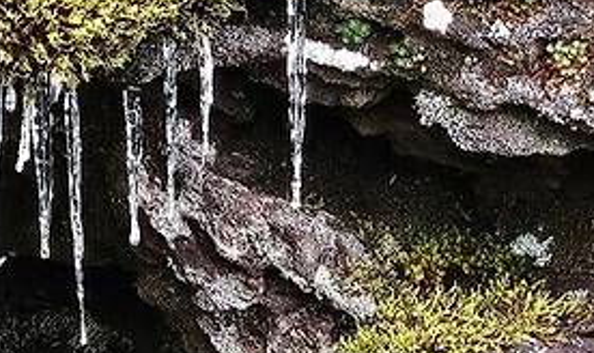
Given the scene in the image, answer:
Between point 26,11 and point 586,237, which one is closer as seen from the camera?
point 26,11

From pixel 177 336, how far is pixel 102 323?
0.39 meters

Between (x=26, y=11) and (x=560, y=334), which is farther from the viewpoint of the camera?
(x=560, y=334)

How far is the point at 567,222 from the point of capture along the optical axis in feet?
16.5

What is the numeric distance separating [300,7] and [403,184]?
0.91 metres

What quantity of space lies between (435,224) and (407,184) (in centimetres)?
19

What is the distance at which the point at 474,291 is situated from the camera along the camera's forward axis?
5.03 meters

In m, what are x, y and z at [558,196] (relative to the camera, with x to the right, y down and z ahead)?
(0.95, 0.07, 5.04)

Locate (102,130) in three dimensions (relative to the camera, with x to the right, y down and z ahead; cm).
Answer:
(-73, -17, 500)

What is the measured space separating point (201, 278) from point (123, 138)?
23.3 inches

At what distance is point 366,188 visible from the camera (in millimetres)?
5118

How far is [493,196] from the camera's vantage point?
5.09m

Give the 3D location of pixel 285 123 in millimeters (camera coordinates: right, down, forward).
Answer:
(-45, -197, 5011)

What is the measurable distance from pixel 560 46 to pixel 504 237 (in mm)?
889

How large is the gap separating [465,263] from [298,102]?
96cm

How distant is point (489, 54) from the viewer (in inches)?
177

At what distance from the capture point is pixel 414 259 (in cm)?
503

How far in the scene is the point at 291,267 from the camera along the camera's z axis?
15.9ft

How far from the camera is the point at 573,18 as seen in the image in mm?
4530

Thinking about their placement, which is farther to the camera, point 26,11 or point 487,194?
point 487,194

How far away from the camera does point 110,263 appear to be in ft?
19.0
